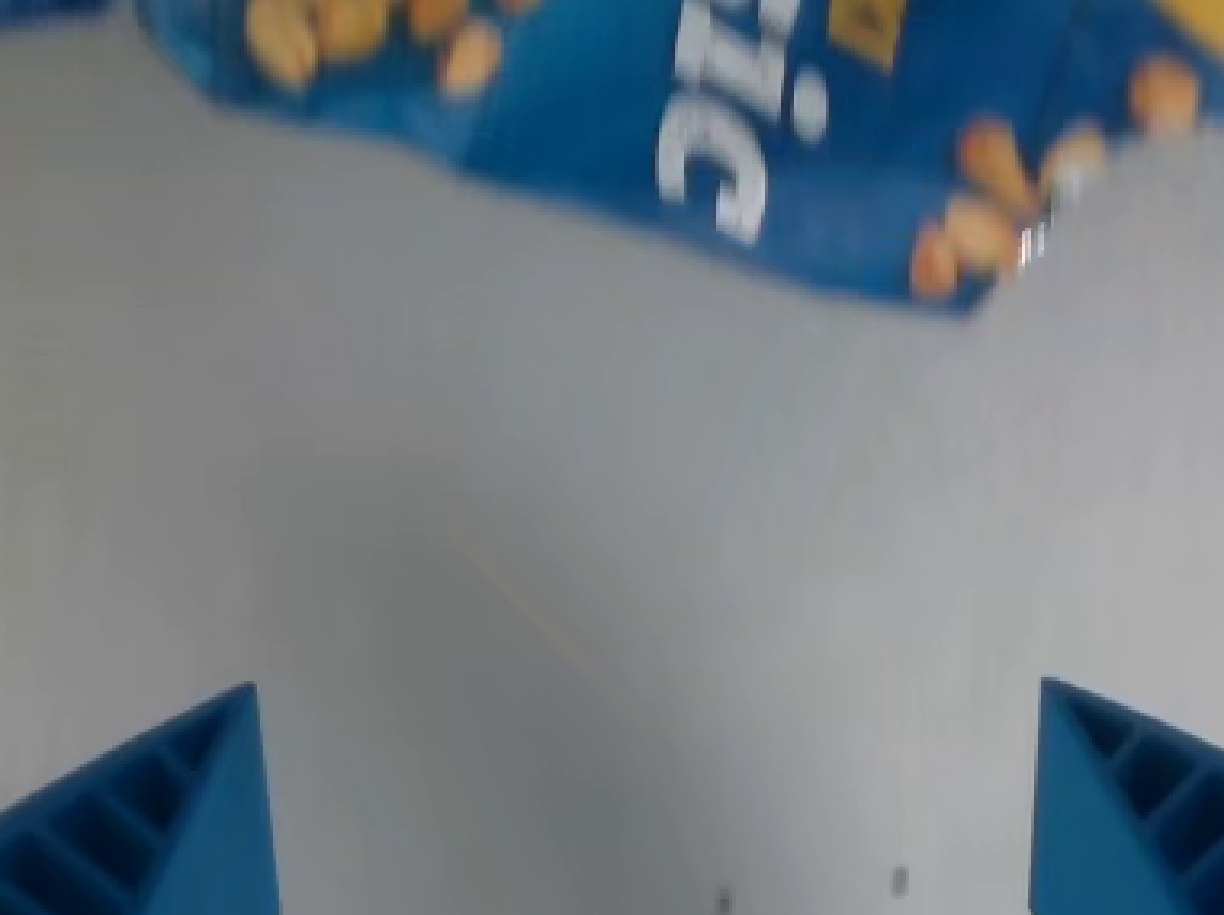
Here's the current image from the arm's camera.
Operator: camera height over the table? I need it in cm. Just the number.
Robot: 34.4
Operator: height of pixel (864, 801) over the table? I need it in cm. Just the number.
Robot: 0.0
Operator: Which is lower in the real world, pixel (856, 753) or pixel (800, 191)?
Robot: pixel (856, 753)
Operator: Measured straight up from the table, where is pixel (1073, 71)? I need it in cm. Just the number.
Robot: 3.0
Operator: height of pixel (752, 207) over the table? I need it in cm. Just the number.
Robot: 1.9
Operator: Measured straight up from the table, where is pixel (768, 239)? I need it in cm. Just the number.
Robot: 1.9
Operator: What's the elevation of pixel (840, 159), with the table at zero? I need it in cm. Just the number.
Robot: 2.2
